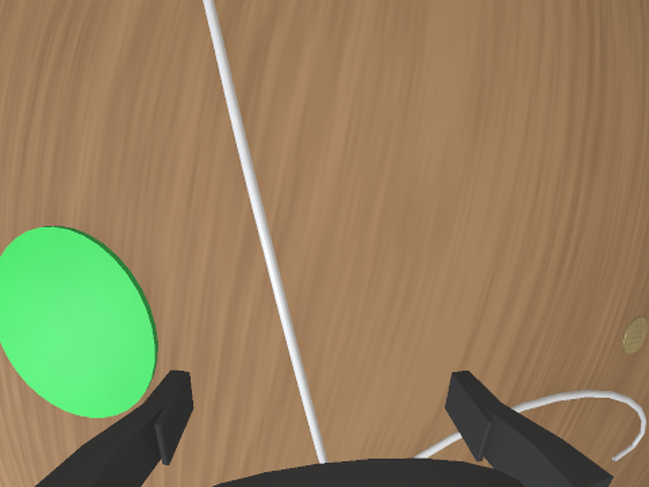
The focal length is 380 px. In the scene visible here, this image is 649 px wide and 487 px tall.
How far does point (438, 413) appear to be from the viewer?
158 mm

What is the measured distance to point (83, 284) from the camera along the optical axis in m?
0.134

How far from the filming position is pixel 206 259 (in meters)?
0.139

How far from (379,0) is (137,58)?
0.097m

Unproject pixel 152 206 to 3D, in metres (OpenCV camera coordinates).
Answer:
(-0.066, -0.014, 0.134)

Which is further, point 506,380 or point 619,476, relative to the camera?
point 619,476

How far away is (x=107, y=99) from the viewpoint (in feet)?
0.412

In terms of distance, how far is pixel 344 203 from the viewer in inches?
5.47

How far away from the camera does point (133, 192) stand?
0.436 feet

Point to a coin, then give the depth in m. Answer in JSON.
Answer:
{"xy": [634, 334], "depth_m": 0.159}

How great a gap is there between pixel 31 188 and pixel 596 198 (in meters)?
0.254

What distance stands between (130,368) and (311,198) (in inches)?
4.12

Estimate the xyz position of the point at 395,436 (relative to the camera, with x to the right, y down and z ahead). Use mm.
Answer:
(34, 89, 159)

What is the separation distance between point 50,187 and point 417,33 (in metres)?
0.162

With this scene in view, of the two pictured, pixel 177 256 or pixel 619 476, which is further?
pixel 619 476

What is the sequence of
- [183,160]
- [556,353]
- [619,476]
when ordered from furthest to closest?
[619,476] → [556,353] → [183,160]

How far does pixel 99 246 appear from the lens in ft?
0.432

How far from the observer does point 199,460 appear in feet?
0.513

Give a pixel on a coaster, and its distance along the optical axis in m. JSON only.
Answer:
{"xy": [75, 321], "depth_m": 0.136}
